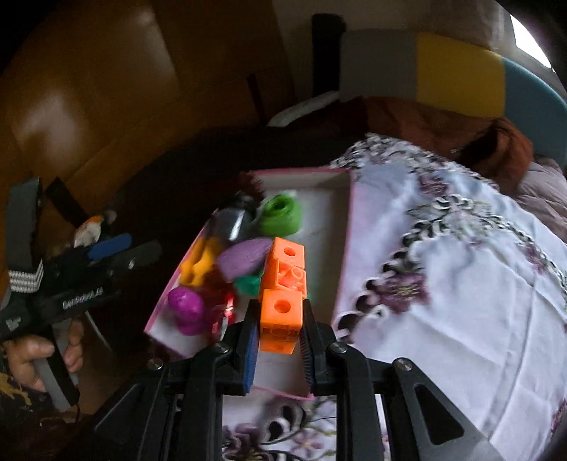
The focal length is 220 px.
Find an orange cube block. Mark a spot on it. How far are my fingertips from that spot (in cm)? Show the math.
Where the fingertips would meet: pixel (280, 307), depth: about 12.9 cm
Orange cube block: pixel (288, 251), depth: about 14.0 cm
Ahead = object depth - fingertip depth = 14.0 - 12.9 = 1.1 cm
Right of the fingertips: about 0.5 cm
Down from the fingertips: about -3.4 cm
Straight-line distance = sqrt(ahead^2 + right^2 + down^2) = sqrt(1.1^2 + 0.5^2 + (-3.4)^2) = 3.6 cm
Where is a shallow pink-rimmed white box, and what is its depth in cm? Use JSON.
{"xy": [321, 191], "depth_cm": 31.8}
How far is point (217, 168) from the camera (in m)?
0.458
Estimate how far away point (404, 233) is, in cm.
24.3
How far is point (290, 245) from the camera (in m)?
0.140
